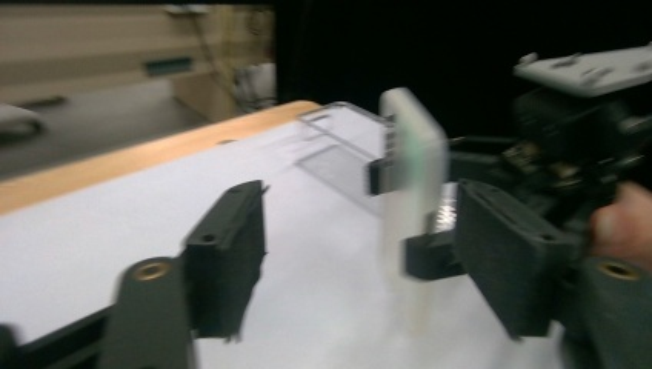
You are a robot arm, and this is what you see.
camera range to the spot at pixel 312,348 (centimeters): 26.6
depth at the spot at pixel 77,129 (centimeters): 163.1
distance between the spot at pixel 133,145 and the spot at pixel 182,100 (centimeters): 54.8
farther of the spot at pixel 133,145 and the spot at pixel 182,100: spot at pixel 182,100
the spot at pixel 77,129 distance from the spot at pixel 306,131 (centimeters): 160.7
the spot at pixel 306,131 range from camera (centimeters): 56.8
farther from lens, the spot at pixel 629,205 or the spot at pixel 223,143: spot at pixel 223,143
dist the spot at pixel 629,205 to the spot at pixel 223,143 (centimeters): 46.2
